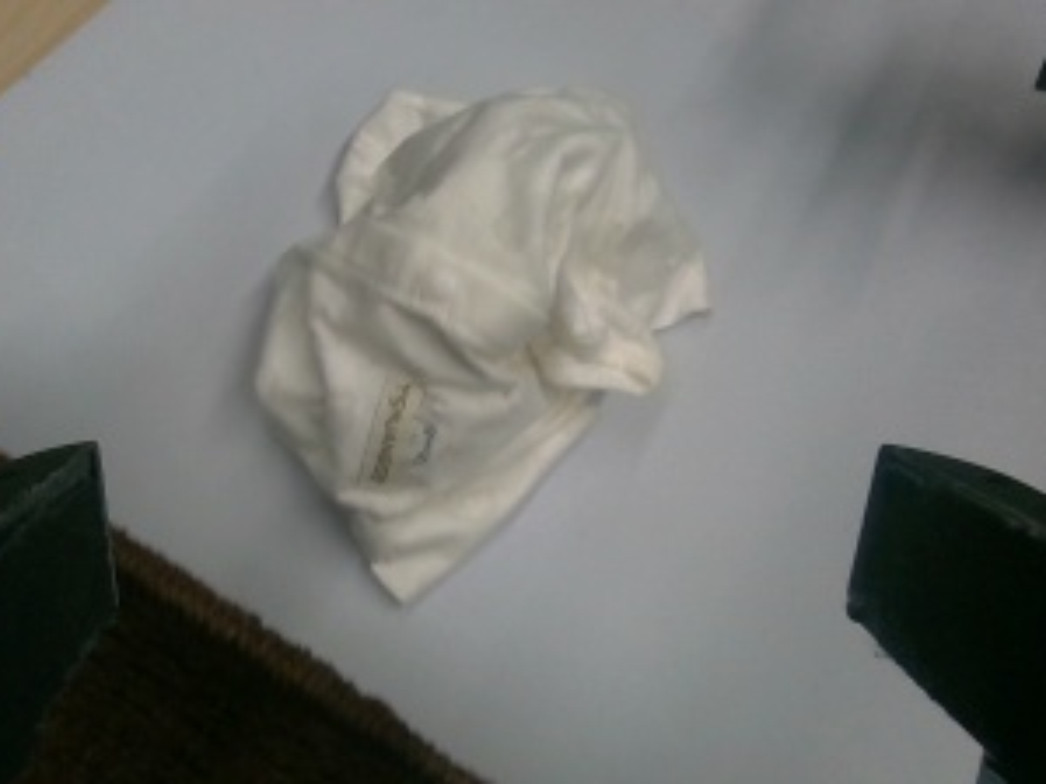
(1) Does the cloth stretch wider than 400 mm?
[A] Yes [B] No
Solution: [B] No
